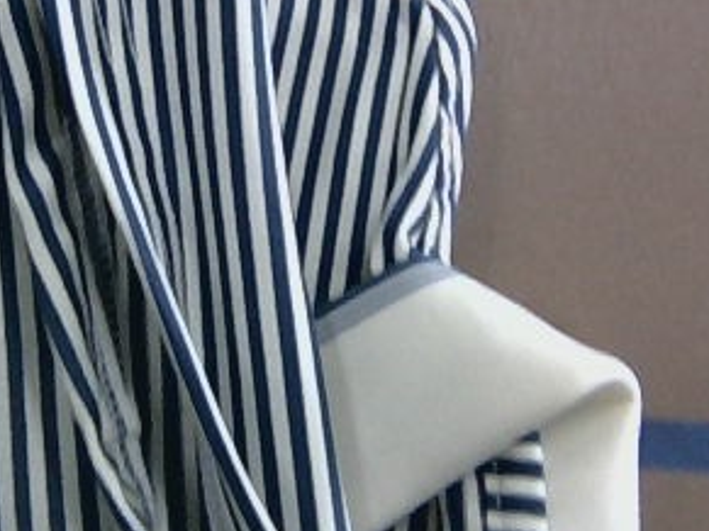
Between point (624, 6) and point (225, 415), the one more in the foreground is point (225, 415).
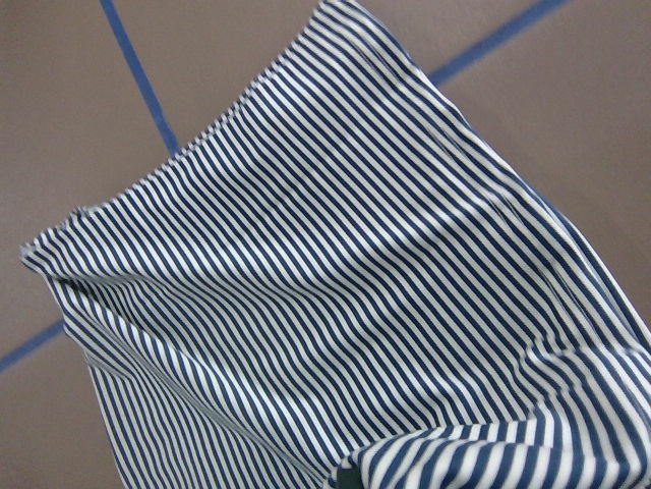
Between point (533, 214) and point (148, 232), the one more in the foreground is point (533, 214).
